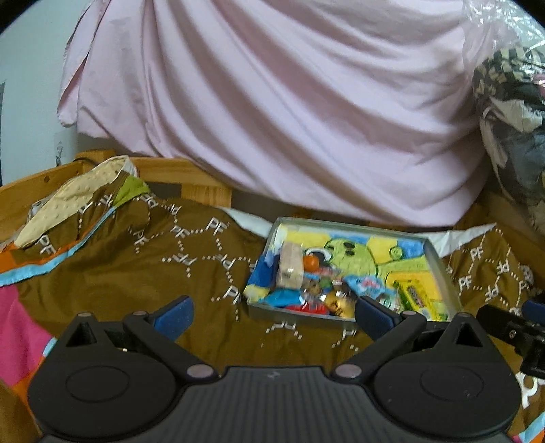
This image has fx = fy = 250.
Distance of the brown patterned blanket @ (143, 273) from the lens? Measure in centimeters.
That's 31.2 cm.
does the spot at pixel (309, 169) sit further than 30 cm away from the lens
Yes
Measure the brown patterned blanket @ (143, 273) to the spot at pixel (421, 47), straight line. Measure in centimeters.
It's about 80.1 cm.
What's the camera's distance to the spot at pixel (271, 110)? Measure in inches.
The camera is 17.9 in from the spot at pixel (271, 110).
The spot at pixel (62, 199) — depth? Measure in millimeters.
319 mm, roughly.
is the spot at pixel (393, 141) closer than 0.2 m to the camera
No
